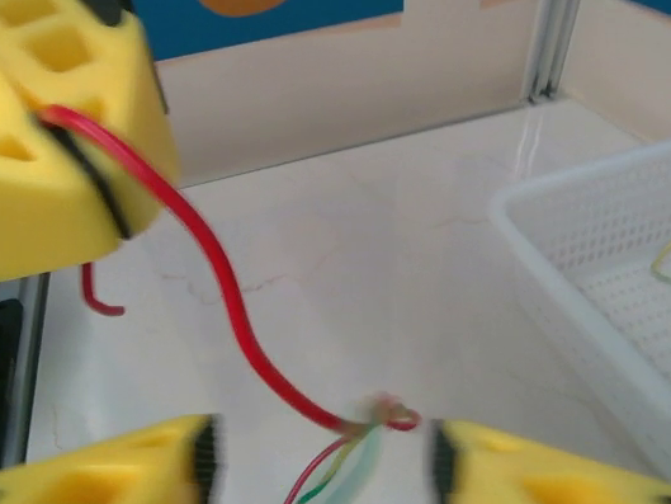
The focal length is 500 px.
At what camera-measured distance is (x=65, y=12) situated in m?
0.090

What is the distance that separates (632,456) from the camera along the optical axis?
13.44 inches

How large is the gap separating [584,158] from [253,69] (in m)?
0.417

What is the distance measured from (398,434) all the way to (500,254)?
217mm

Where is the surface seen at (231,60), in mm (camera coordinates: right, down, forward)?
(-127, -234, 607)

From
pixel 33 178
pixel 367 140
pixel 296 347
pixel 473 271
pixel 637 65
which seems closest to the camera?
pixel 33 178

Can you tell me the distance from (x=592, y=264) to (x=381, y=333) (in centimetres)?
20.3

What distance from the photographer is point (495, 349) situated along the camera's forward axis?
1.348ft

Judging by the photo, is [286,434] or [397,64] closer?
[286,434]

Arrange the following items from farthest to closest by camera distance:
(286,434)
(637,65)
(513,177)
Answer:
1. (637,65)
2. (513,177)
3. (286,434)

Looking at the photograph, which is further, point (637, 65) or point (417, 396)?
point (637, 65)

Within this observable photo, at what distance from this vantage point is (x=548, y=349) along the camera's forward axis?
1.339 ft

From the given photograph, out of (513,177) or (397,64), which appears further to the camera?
(397,64)

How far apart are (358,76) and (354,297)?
357 mm

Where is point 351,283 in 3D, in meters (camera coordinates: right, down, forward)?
(0.015, 0.030, 0.475)

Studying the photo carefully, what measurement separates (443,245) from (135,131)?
447 millimetres

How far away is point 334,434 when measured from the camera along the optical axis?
362mm

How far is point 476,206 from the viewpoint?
54.9cm

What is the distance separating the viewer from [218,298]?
47.1cm

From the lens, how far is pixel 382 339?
0.426 meters

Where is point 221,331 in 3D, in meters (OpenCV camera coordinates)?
(-0.102, 0.072, 0.442)

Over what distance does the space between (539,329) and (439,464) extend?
35.6 cm

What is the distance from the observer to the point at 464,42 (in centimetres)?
70.8
